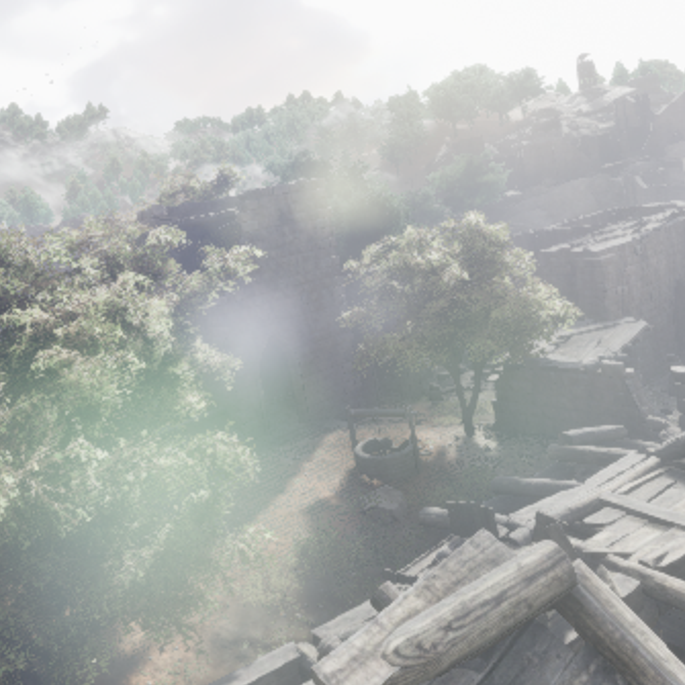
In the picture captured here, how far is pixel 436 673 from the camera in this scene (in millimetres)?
5280

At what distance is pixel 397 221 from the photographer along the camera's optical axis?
39557 millimetres

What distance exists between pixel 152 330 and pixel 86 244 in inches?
201

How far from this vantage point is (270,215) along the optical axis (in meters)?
25.5

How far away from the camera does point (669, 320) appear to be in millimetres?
34928

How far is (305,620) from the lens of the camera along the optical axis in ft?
49.3

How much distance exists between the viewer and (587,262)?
99.2 feet

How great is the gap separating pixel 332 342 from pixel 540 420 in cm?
903

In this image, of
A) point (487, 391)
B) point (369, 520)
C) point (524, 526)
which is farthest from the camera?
point (487, 391)

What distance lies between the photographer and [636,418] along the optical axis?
20234mm

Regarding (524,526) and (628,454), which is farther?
(628,454)

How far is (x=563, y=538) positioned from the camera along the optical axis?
11508 mm

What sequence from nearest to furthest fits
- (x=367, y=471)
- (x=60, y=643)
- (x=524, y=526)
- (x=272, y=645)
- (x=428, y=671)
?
(x=428, y=671)
(x=60, y=643)
(x=524, y=526)
(x=272, y=645)
(x=367, y=471)

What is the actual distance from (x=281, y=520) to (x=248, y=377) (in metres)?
8.04

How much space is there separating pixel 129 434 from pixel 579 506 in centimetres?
885

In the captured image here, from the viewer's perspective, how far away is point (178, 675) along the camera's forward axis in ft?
45.6

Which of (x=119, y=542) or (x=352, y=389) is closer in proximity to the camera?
(x=119, y=542)

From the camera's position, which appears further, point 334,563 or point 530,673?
point 334,563

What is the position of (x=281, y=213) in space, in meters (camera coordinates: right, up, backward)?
(-2.53, 5.30, -25.82)

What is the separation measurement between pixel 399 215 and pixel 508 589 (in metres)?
35.1

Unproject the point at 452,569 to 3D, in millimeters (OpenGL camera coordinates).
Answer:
(934, -1923, -6138)

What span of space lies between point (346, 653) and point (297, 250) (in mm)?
22257

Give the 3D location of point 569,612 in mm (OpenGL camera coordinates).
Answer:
(1873, -2200, -6019)
